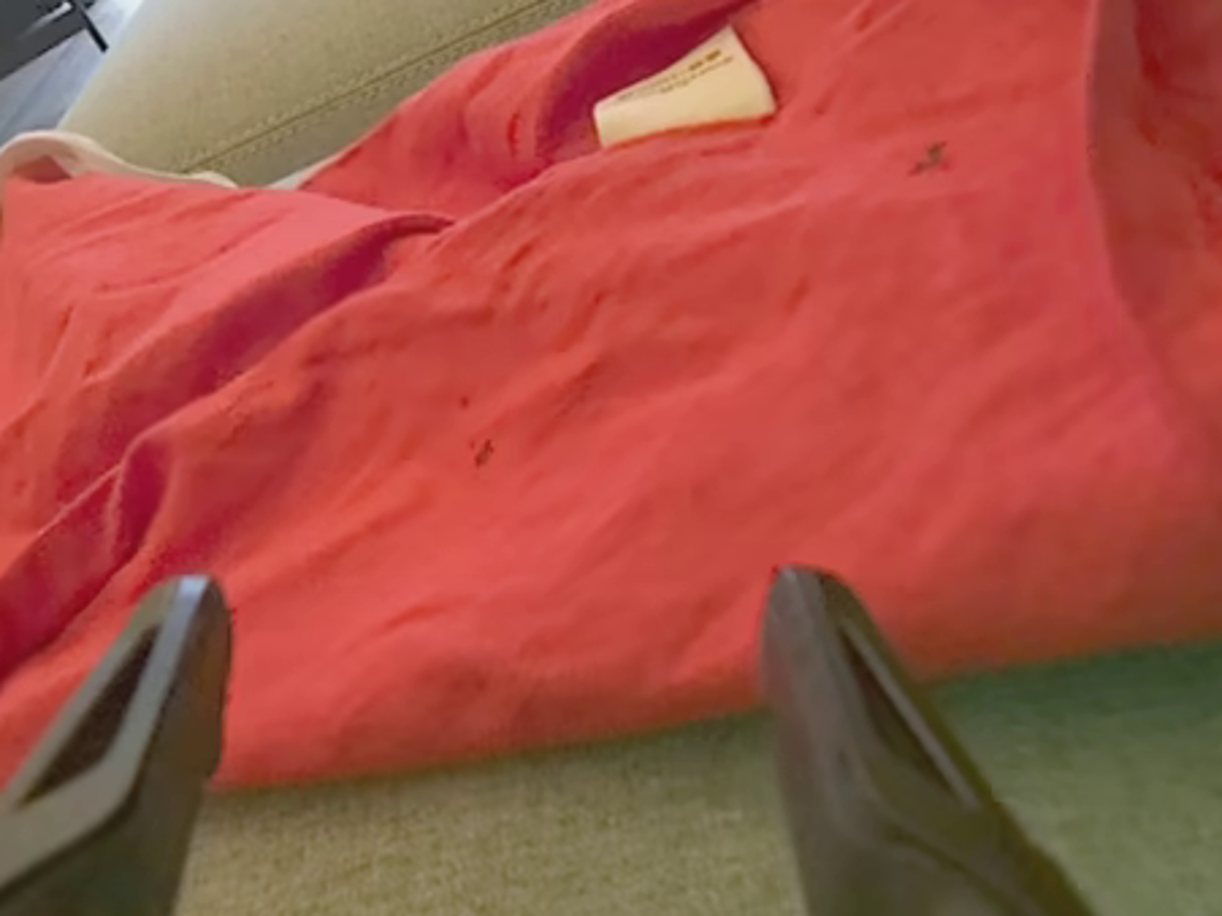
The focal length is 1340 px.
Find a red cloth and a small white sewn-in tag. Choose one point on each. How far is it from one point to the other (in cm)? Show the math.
Red cloth: pixel (1055, 340), depth ≈ 13.5 cm
Small white sewn-in tag: pixel (705, 88), depth ≈ 20.4 cm
Difference across the image ≈ 5.2 cm
Depth difference = 20.4 − 13.5 = 6.9 cm
Total distance = √(difference across the image² + depth difference²) = √(5.2² + 6.9²) = 8.6 cm
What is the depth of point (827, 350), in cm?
15.1
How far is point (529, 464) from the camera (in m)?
0.18
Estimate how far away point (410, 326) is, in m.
0.20
